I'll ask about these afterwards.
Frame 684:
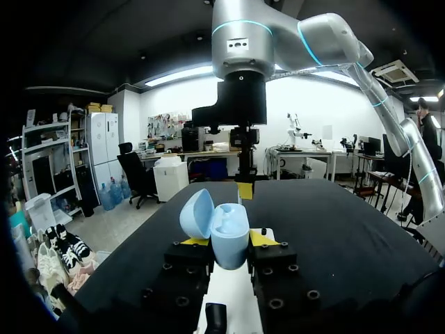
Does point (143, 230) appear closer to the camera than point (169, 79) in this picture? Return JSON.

{"result": true}

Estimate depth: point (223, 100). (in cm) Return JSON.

{"result_cm": 17.4}

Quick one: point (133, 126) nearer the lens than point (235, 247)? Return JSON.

{"result": false}

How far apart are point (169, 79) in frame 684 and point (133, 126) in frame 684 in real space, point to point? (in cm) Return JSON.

{"result_cm": 145.5}

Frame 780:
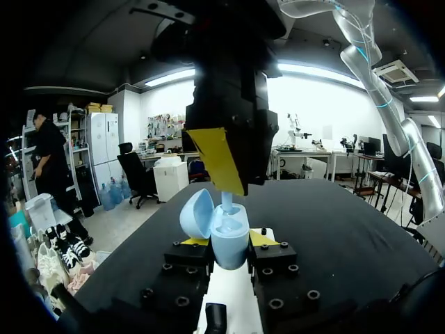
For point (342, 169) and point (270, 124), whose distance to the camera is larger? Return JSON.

{"result": "point (342, 169)"}

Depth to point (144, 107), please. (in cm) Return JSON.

{"result_cm": 306.5}

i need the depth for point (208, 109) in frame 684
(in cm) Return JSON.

{"result_cm": 18.5}

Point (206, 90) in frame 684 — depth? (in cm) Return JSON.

{"result_cm": 286.7}

